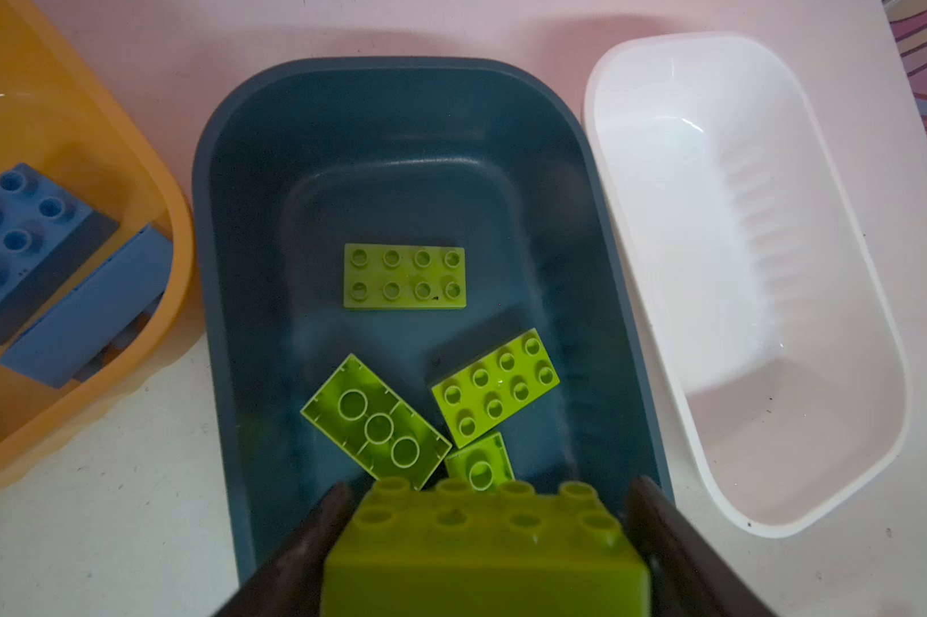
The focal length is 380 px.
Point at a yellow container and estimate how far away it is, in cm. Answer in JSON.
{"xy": [61, 122], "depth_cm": 17.5}
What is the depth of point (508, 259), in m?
0.231
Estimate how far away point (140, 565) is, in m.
0.165
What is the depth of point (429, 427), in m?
0.181
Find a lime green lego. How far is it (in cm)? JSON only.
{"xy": [450, 559], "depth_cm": 6.6}
